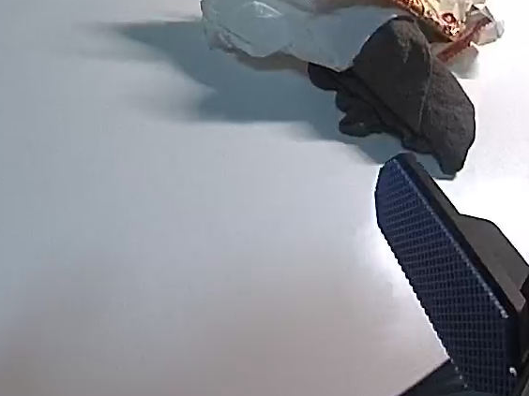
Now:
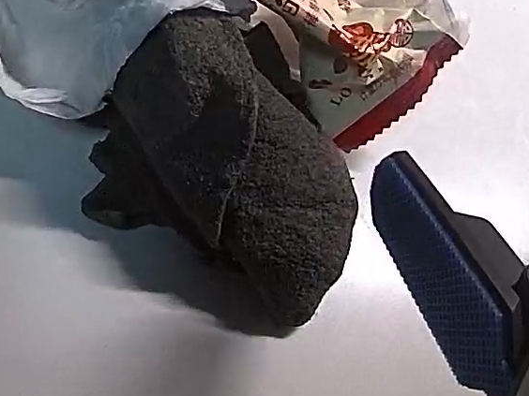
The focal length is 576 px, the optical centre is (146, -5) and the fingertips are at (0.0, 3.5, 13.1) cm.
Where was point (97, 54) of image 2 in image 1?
[344, 42]
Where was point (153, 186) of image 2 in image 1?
[380, 107]
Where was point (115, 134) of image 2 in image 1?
[351, 87]
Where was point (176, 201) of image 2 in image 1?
[394, 112]
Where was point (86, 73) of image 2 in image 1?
[335, 52]
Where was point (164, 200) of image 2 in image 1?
[388, 112]
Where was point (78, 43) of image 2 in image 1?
[331, 37]
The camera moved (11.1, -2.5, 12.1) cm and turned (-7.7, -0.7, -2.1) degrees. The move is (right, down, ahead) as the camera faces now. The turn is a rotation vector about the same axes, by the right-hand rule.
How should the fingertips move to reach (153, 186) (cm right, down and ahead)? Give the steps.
In image 1: (380, 107)
Lens distortion: too large to triangulate
Depth by eye ~ 14.1 cm
Right of the camera ~ 0.2 cm
Down from the camera ~ 4.9 cm
From the fingertips = (right, down, depth) - fingertips = (0.2, 4.9, 14.1) - (0.0, 3.5, 13.1) = (0.2, 1.4, 1.0) cm
Between the fingers? maybe
